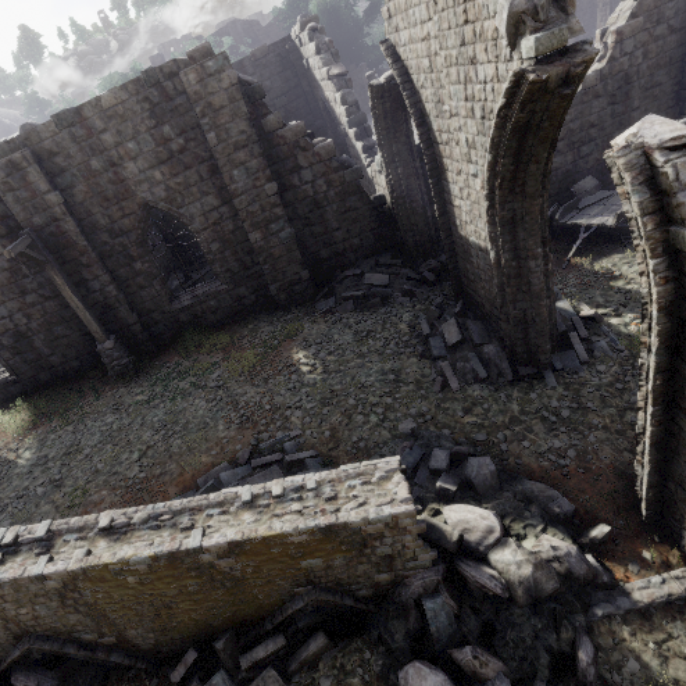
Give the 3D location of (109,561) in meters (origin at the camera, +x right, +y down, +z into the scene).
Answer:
(-2.92, 2.72, 5.34)

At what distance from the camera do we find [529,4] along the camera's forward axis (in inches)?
207

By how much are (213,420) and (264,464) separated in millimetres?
2335

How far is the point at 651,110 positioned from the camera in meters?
14.6

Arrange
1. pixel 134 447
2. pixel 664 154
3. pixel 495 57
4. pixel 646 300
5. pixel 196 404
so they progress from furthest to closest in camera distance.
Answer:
1. pixel 196 404
2. pixel 134 447
3. pixel 495 57
4. pixel 646 300
5. pixel 664 154

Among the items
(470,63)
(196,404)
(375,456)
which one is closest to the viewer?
(470,63)

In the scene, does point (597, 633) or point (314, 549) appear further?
point (597, 633)

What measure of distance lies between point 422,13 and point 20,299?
12.9m

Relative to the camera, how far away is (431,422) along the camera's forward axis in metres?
9.02

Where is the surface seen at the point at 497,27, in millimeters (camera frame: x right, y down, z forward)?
(1921, -3964, 5730)

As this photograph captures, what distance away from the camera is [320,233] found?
14.0m

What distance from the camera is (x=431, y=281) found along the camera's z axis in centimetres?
1327

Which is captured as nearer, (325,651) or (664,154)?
(664,154)

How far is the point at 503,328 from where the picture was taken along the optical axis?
909cm

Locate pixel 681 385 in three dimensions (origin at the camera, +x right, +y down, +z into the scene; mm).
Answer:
(3819, 480, 5323)

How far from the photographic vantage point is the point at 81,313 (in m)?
12.2

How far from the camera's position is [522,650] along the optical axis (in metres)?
6.03

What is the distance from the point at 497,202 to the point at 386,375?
176 inches

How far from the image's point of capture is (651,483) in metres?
6.37

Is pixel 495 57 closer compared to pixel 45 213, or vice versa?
pixel 495 57

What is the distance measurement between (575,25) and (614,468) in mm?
6396

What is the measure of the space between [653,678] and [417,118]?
966 centimetres

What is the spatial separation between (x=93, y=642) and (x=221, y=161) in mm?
10968
